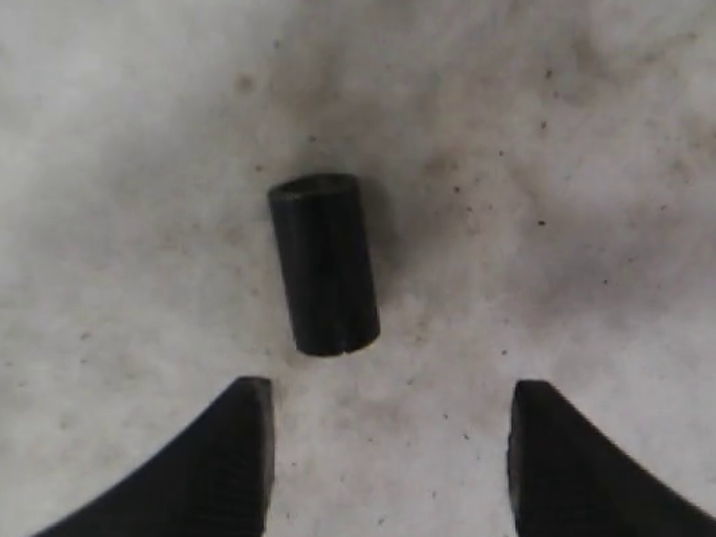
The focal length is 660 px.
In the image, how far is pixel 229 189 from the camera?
13.6cm

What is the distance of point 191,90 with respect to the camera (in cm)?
13.0

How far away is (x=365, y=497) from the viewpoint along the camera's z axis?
0.524 feet

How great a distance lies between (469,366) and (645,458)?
50mm

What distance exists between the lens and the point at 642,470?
85 mm

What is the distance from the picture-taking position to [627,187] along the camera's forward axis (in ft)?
0.458

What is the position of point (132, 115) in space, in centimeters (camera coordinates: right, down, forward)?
(-4.4, -3.0, 13.1)

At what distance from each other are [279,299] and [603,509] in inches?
3.28

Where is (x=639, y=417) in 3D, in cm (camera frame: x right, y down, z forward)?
(6.6, 3.5, 15.6)

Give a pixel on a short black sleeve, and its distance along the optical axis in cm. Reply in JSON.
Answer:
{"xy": [325, 264], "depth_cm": 12.6}

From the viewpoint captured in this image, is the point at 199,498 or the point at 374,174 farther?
the point at 374,174

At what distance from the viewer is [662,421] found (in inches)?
6.17

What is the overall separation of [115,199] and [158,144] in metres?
0.014

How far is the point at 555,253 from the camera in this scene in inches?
5.64

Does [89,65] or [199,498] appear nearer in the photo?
[199,498]

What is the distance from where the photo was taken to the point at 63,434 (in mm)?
151

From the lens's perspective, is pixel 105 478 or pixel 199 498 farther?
pixel 105 478

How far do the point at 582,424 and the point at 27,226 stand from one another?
4.37 inches
